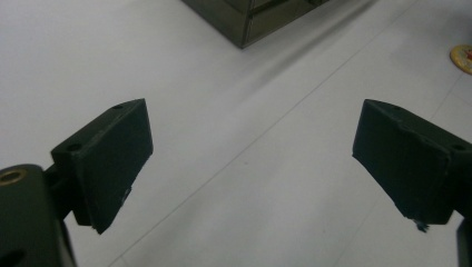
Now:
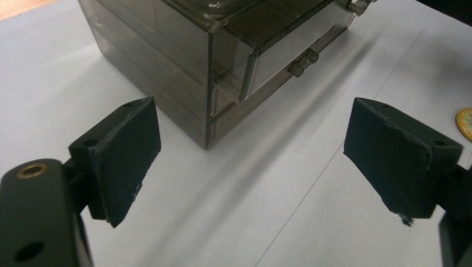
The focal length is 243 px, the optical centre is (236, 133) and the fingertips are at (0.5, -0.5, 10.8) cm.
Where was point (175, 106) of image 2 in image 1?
[221, 6]
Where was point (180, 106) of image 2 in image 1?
[226, 6]
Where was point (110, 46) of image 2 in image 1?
out of view
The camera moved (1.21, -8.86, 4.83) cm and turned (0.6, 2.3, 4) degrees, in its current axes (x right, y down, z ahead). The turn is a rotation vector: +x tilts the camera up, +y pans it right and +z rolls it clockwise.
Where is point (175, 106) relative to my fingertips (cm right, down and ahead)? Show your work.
Same point in image 1: (221, 6)
Lens distortion: small
Without the rotation = (221, 6) rotated by (-0.6, -2.3, -4) degrees = (203, 10)
Shift in y = 10 - 106 = -96 px
Pixels from centre = 10 - 133 = -123 px
Depth = (focal length * move down - pixels from centre * move ahead) / shift = (243 * (-8.86) - (-123) * 4.83) / (-96) = (-2152.98 - (-594.09)) / (-96) = -1558.89 / (-96) = 16.2 cm
Right of the camera = (x - centre x) * depth / focal length = (175 - 236) * 16.2 / 243 = -4.1 cm
Down from the camera = (y - centre y) * depth / focal length = (106 - 133) * 16.2 / 243 = -1.8 cm
Offset = (right, down, depth) - fingertips = (-4.1, -1.8, 16.2) - (0.5, -0.5, 10.8) = (-4.6, -1.3, 5.4) cm
Between the fingers? no
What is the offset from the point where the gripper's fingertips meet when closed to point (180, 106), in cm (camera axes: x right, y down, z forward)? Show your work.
Same point in image 1: (226, 6)
Lens distortion: small
Without the rotation = (226, 6) rotated by (-0.6, -2.3, -4) degrees = (208, 10)
Shift in y = 10 - 106 = -96 px
Pixels from centre = 10 - 133 = -123 px
Depth = (focal length * move down - pixels from centre * move ahead) / shift = (243 * (-8.86) - (-123) * 4.83) / (-96) = (-2152.98 - (-594.09)) / (-96) = -1558.89 / (-96) = 16.2 cm
Right of the camera = (x - centre x) * depth / focal length = (180 - 236) * 16.2 / 243 = -3.7 cm
Down from the camera = (y - centre y) * depth / focal length = (106 - 133) * 16.2 / 243 = -1.8 cm
Offset = (right, down, depth) - fingertips = (-3.7, -1.8, 16.2) - (0.5, -0.5, 10.8) = (-4.2, -1.3, 5.4) cm
Between the fingers? no
